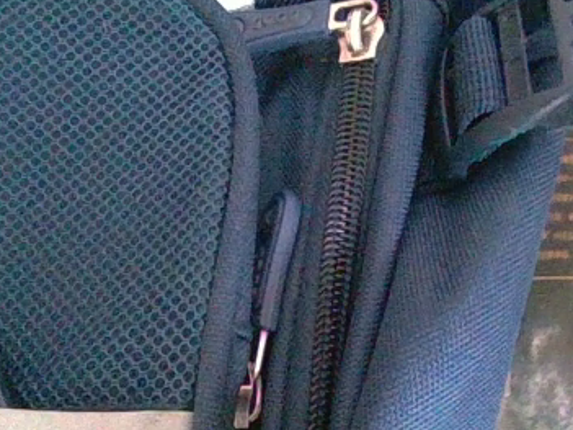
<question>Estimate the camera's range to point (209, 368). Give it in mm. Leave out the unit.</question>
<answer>128</answer>
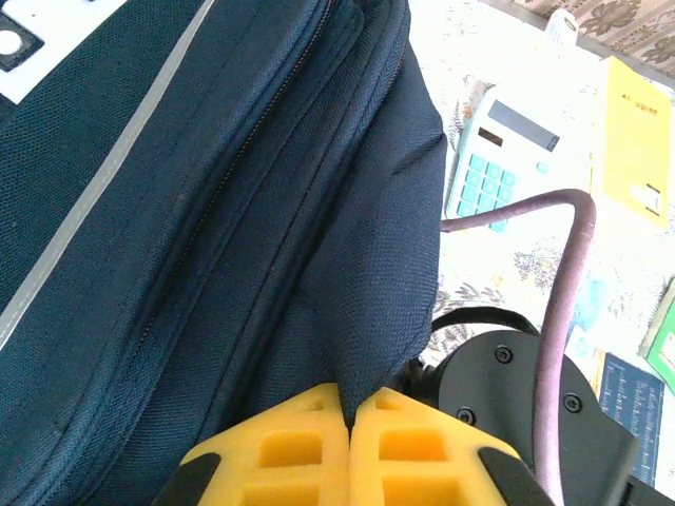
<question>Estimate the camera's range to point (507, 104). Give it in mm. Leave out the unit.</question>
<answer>424</answer>
